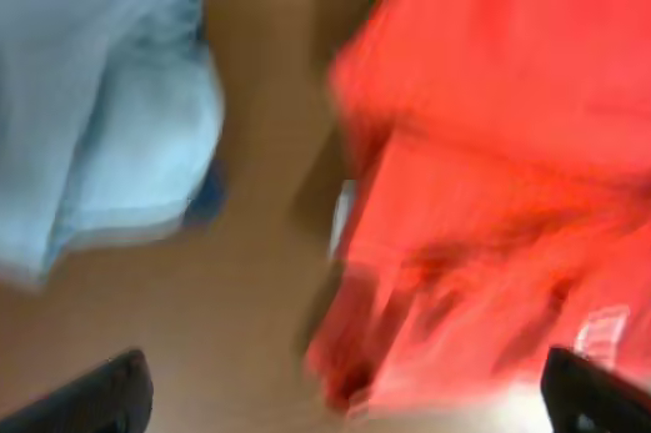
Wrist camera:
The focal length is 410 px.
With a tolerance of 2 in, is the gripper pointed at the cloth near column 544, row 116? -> No
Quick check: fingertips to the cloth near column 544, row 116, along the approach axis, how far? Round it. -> Something like 8 in.
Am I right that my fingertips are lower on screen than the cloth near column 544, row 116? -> Yes.
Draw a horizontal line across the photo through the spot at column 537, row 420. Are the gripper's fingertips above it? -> Yes.
